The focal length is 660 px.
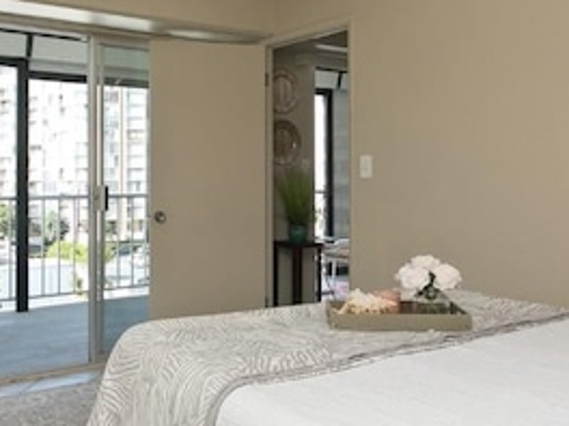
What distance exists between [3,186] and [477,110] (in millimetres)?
4070

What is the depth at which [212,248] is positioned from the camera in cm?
417

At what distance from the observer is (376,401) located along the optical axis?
4.40 ft

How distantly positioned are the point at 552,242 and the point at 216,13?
2.28 meters

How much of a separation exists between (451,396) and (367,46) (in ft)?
8.20

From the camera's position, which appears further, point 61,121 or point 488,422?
point 61,121

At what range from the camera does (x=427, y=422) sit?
1.24 m

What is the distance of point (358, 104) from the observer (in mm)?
3607

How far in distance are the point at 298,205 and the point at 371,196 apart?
1.21 m

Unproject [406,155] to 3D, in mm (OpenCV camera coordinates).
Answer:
(589, -290, 3369)

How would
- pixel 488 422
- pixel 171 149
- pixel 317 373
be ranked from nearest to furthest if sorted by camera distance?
pixel 488 422
pixel 317 373
pixel 171 149

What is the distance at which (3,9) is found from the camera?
331 cm

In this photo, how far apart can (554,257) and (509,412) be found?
1625 millimetres

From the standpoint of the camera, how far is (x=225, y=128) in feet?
13.7

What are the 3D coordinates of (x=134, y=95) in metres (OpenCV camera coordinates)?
(-0.96, -0.75, 4.09)

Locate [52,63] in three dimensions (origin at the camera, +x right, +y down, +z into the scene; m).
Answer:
(-2.06, -1.33, 5.60)

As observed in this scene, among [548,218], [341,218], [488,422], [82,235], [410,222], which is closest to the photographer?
[488,422]

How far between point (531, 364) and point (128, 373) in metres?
0.98

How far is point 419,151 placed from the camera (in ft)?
10.9

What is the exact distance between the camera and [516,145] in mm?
2910

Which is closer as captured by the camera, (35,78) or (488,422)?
(488,422)

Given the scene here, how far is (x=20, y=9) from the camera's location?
10.9 feet

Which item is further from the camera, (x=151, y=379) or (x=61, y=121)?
(x=61, y=121)
